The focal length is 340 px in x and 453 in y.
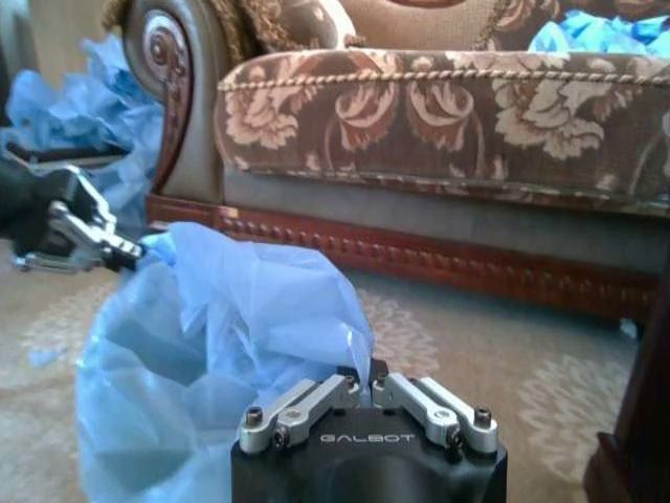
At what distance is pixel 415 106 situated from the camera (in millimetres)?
698

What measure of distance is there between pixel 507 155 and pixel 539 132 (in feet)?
0.209

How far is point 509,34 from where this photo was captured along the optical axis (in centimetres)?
115.5

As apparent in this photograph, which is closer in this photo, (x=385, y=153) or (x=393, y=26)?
(x=385, y=153)

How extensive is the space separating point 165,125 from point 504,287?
92.7 centimetres

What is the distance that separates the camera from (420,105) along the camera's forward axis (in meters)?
0.696

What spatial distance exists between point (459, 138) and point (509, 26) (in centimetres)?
72.1

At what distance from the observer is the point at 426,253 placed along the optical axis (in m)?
0.828

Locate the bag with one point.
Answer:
(215, 313)

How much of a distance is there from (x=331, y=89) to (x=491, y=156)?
0.348 metres

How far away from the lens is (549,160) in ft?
2.116

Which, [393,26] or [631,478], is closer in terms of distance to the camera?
[631,478]

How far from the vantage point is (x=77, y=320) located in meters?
0.762

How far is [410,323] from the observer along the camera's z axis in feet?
2.780

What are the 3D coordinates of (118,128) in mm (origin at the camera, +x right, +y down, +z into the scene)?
(-814, -363, 1256)

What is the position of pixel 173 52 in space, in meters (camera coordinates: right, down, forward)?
(-0.427, -0.400, 0.878)

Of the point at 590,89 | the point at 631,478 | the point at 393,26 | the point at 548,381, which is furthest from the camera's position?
the point at 393,26

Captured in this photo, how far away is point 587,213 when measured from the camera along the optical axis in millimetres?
721
